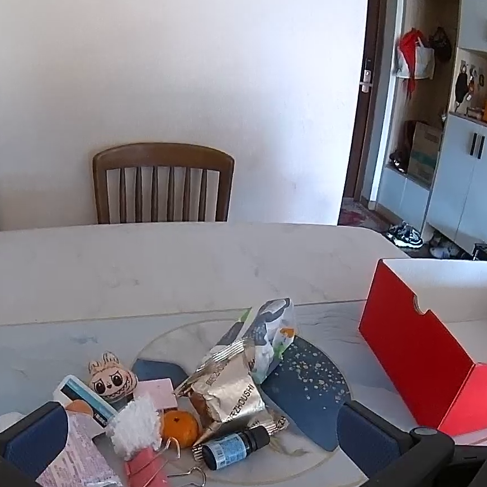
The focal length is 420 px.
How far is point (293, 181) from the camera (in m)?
1.48
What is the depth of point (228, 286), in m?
0.62
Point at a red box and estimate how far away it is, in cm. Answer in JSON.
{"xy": [454, 363], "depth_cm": 35.0}
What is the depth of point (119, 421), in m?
0.36
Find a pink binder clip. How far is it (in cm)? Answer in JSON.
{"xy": [146, 478], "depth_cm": 32.4}
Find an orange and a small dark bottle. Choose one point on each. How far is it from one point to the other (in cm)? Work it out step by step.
Orange: pixel (180, 427), depth ≈ 36.6 cm
Small dark bottle: pixel (233, 445), depth ≈ 35.3 cm
Difference in the image plane ≈ 4.9 cm
Depth difference = 36.6 − 35.3 = 1.3 cm
Straight-line distance = √(difference in the image plane² + depth difference²) = √(4.9² + 1.3²) = 5.1 cm
